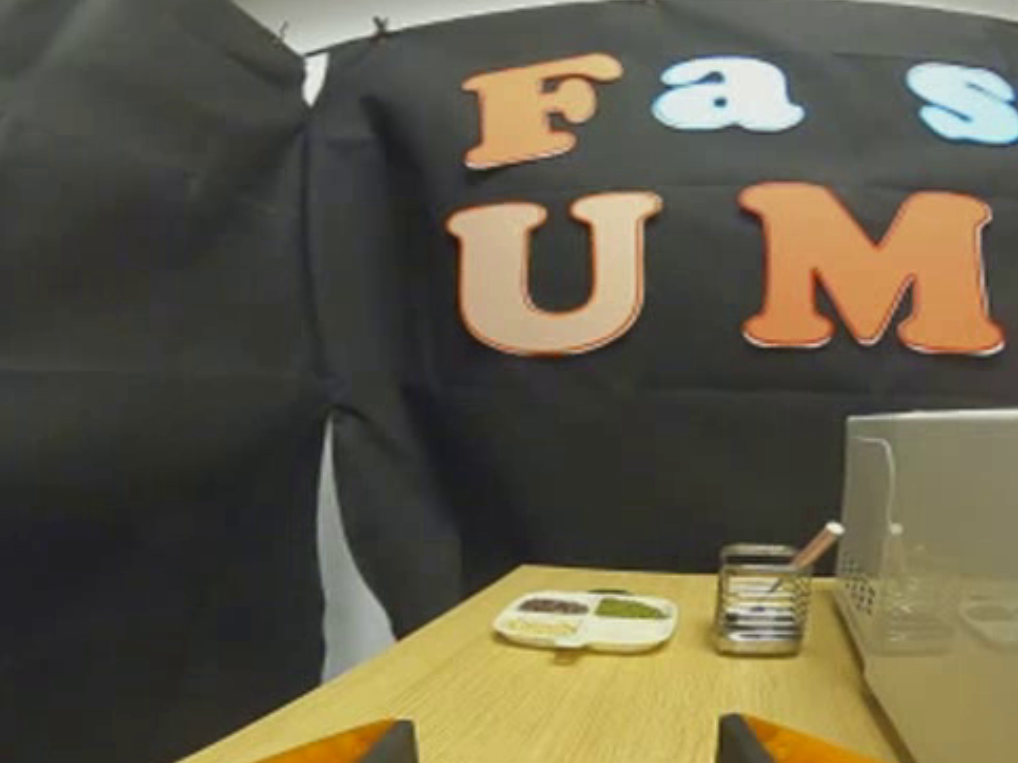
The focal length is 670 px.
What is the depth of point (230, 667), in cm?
90.3
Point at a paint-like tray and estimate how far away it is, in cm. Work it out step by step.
Position in the image: (559, 620)
Endpoints: (498, 617), (675, 625)
Span in pixels = √((675 - 498)² + (625 - 617)²) = 177 px
Real span ≈ 17.1 cm
Distance = focal length · real span / span in pixels = 670 · 17.1 / 177 = 64.7 cm
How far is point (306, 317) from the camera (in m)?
1.085
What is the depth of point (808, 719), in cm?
42.0
